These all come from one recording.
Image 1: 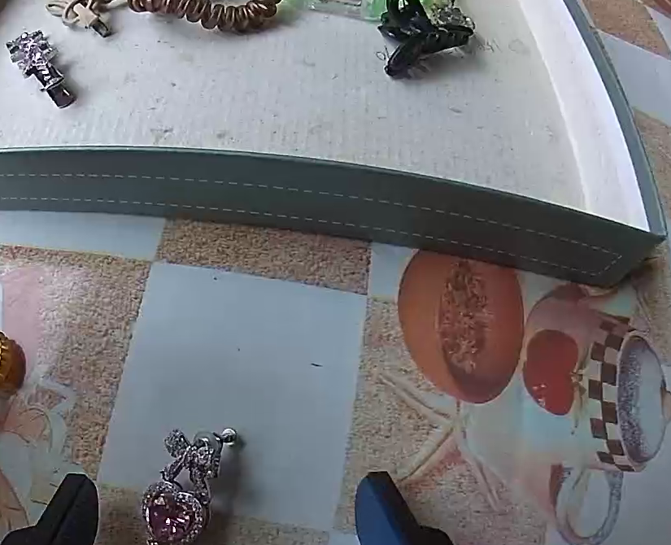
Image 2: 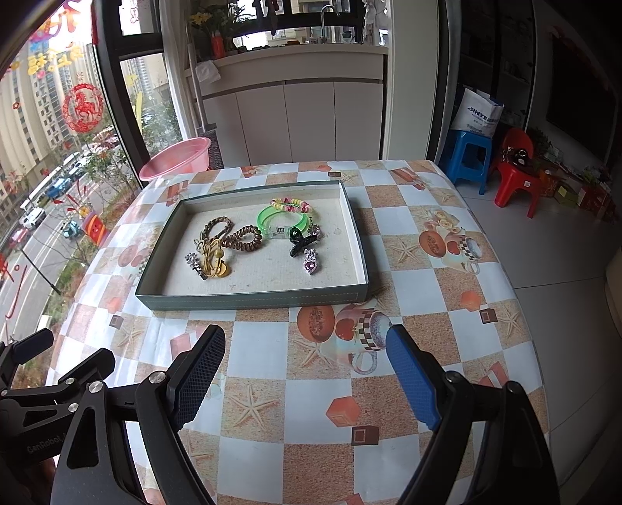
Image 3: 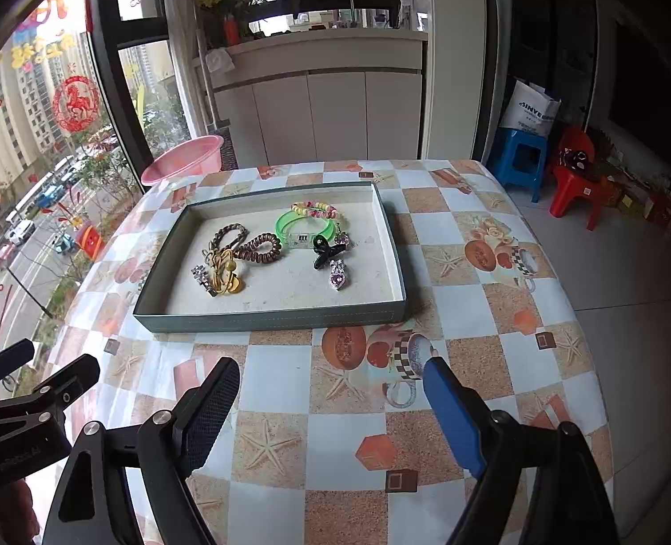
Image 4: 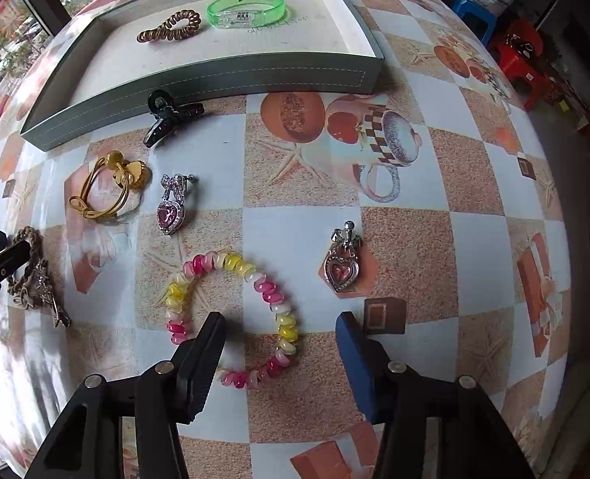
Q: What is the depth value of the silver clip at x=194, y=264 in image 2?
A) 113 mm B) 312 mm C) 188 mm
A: B
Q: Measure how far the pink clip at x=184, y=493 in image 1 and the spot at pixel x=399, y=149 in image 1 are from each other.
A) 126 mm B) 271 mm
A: A
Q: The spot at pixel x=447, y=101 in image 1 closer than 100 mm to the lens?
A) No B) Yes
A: A
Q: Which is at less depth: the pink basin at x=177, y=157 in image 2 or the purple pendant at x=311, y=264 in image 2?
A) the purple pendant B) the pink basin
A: A
